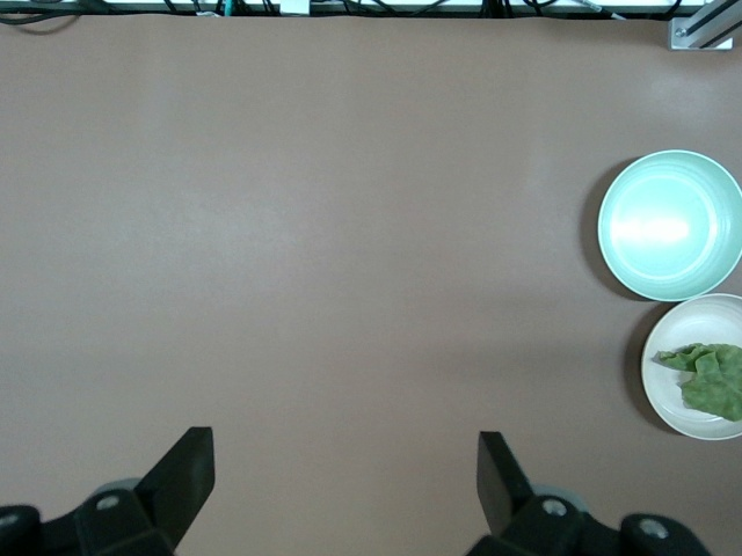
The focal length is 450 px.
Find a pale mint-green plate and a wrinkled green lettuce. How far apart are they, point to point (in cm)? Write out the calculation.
Pale mint-green plate: pixel (670, 211), depth ≈ 60.5 cm
Wrinkled green lettuce: pixel (712, 393), depth ≈ 60.7 cm
Offset across the image ≈ 25.4 cm
Depth offset = 60.7 − 60.5 = 0.2 cm
Distance = √(offset across the image² + depth offset²) = √(25.4² + 0.2²) = 25.4 cm
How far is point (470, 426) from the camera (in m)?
0.621
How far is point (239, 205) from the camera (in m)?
0.606
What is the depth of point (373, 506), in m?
0.625
